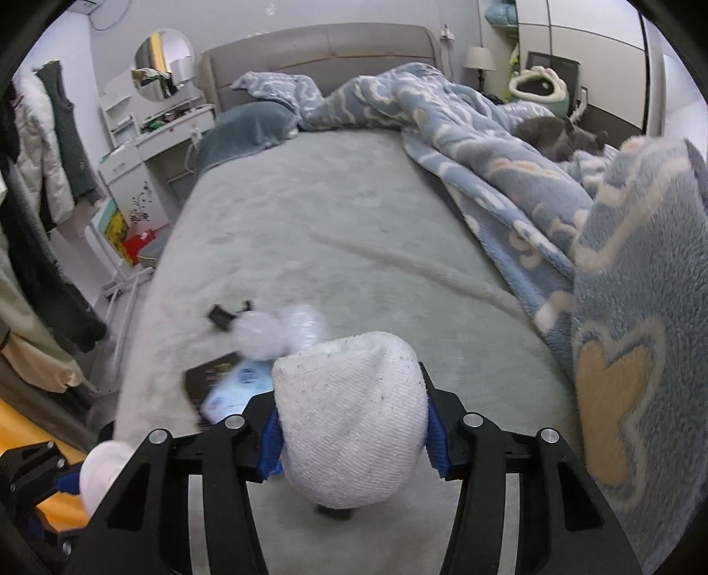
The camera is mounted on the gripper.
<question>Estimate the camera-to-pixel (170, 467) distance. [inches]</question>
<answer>About 2.1 inches.</answer>
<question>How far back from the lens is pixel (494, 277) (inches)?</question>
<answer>About 10.0 inches.</answer>
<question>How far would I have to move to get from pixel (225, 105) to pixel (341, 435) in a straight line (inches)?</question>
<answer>About 67.5 inches.</answer>
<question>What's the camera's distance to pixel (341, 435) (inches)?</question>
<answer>About 3.1 inches.</answer>
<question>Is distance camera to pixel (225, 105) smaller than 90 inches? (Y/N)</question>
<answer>Y.</answer>
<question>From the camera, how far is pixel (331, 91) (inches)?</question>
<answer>About 50.0 inches.</answer>
